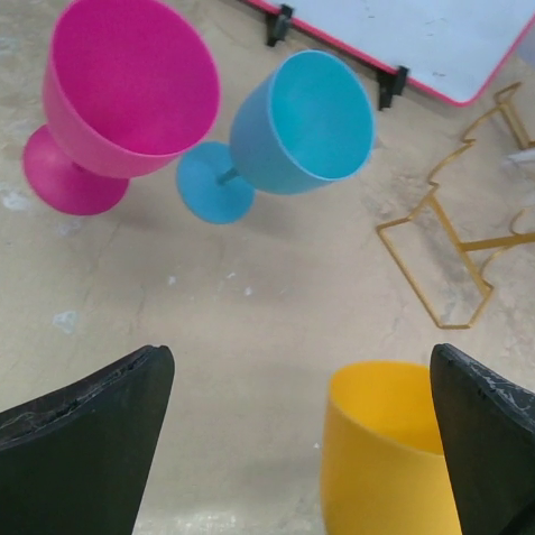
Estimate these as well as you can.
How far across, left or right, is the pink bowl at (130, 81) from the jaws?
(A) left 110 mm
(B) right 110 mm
(A)
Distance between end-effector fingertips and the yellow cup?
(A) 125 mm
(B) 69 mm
(B)
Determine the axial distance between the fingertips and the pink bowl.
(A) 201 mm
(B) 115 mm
(A)
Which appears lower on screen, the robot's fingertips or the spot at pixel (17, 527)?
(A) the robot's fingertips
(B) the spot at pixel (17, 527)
(B)
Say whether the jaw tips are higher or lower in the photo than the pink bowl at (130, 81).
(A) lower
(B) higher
(A)
